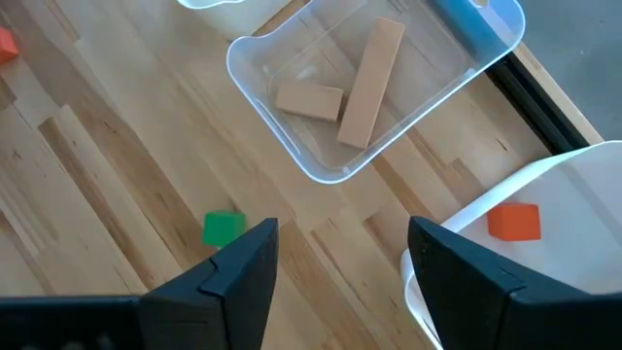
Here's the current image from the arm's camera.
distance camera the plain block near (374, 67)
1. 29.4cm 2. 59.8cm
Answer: 1.
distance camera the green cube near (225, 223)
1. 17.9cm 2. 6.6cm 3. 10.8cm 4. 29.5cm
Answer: 4.
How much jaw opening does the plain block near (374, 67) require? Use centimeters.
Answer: 2.8cm
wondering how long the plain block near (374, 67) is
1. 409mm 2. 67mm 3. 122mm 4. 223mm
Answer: 3.
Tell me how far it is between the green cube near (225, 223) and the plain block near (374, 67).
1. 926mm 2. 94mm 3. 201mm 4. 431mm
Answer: 3.
